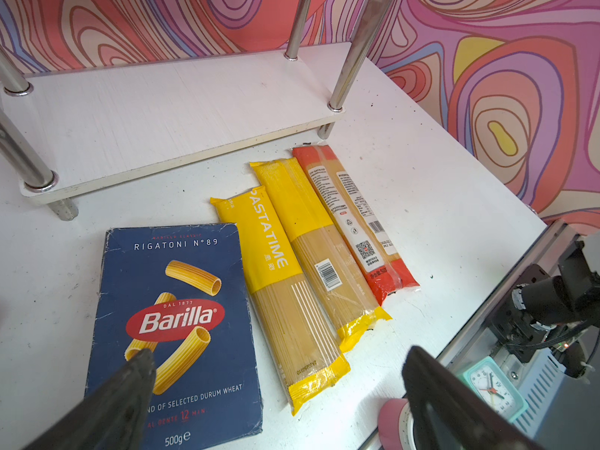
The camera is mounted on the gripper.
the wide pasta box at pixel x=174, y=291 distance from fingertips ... 20 centimetres.
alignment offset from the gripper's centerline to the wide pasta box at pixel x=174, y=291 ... Left 10 centimetres and down 9 centimetres.
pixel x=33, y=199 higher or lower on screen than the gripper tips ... Higher.
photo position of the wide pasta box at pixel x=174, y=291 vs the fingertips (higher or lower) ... Higher.
